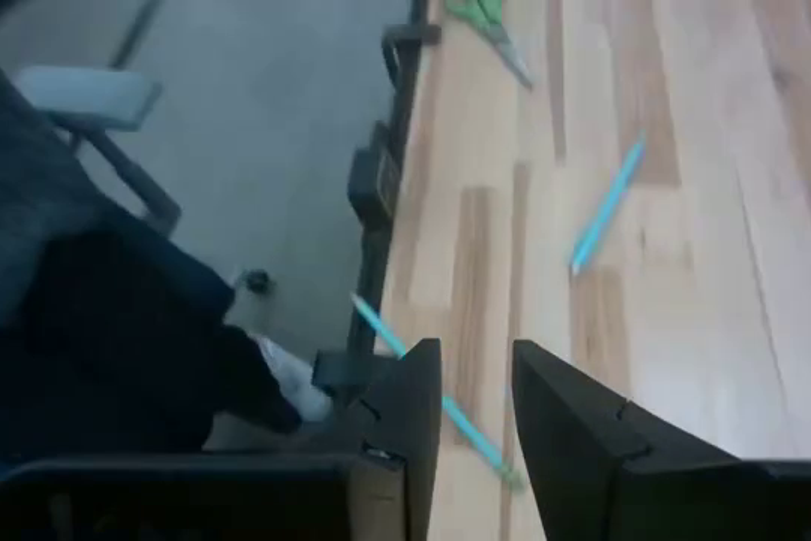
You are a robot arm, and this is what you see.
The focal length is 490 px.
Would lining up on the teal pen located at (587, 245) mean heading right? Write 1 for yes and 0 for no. 1
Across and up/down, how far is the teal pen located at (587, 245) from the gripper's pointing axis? right by 0.109 m; down by 0.056 m
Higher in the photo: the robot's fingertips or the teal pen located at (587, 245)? the teal pen located at (587, 245)
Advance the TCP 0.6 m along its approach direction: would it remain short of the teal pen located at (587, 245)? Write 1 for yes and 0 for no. 0
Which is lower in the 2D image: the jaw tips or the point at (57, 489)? the point at (57, 489)
